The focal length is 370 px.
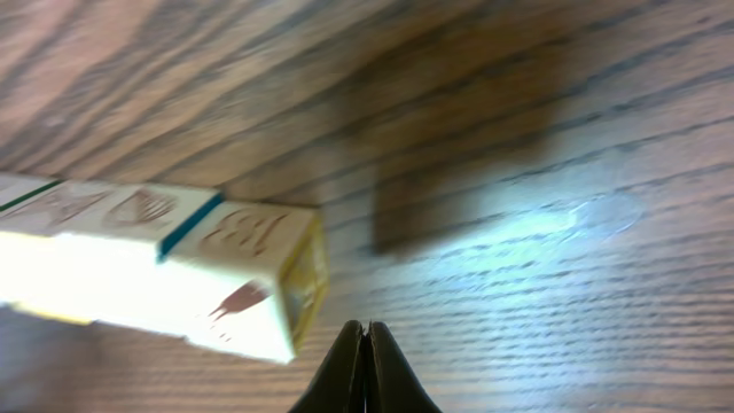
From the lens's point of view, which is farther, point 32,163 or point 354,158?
point 32,163

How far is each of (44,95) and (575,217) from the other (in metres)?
0.152

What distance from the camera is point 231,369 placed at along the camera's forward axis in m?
0.163

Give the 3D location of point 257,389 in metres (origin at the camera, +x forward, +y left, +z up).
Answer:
(0.166, 0.048, -0.083)

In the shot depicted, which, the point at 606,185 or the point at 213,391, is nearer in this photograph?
the point at 606,185

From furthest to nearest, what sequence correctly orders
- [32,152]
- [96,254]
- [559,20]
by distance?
[32,152] > [96,254] > [559,20]

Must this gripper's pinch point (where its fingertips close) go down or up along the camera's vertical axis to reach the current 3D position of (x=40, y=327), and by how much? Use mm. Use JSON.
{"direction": "down", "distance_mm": 27}

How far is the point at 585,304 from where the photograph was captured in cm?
10.1

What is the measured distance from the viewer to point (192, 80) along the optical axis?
9.5 cm

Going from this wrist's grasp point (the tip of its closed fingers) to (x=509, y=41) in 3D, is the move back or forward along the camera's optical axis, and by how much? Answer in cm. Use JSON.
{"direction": "back", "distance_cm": 2.1}

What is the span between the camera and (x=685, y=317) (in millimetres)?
96

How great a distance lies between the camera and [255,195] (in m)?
0.110

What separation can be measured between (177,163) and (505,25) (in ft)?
0.310

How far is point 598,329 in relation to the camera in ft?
0.344

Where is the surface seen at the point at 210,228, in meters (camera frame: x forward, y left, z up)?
(0.098, 0.040, -0.006)

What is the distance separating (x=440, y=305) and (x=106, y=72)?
0.381 ft

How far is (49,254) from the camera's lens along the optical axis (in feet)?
0.312

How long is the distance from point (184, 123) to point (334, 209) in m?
0.048

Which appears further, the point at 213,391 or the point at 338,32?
the point at 213,391

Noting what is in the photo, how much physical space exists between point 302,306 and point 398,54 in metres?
0.067

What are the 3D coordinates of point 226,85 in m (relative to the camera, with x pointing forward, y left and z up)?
(0.094, 0.035, 0.030)

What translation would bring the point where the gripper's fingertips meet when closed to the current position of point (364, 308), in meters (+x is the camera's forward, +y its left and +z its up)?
(0.028, 0.000, 0.001)

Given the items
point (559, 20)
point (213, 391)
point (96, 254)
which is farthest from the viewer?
point (213, 391)

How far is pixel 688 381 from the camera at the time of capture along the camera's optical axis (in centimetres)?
10.6

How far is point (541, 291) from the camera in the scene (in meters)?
0.103

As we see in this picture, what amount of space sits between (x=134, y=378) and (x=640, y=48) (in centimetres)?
23.9

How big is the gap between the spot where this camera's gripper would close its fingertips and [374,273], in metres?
0.024
